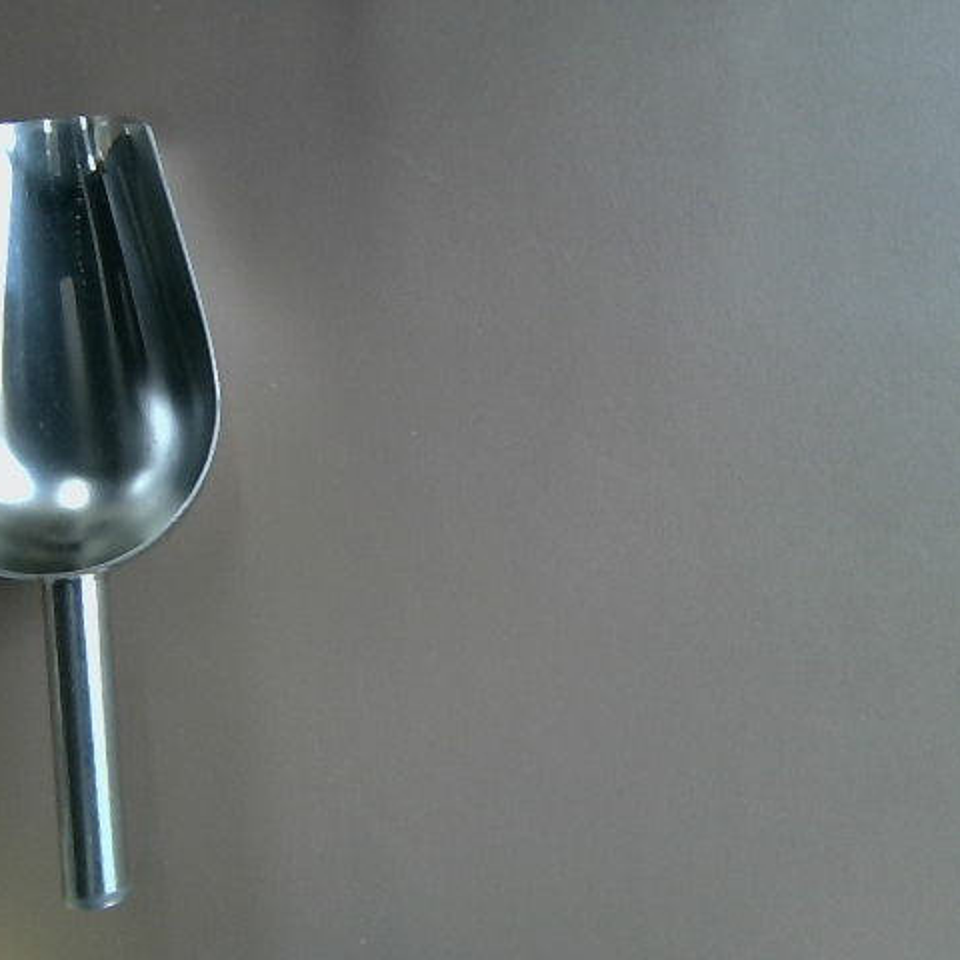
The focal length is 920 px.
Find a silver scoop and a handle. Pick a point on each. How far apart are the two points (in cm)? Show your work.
Silver scoop: pixel (53, 411), depth ≈ 28.1 cm
Handle: pixel (81, 671), depth ≈ 28.1 cm
Difference in the image plane ≈ 7.9 cm
Depth difference = 28.1 - 28.1 = 0.0 cm
Total distance = sqrt(difference in the image plane^2 + depth difference^2) = sqrt(7.9^2 + 0.0^2) = 7.9 cm
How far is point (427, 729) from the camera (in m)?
0.317
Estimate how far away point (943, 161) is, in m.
0.303
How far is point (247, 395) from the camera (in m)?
0.306
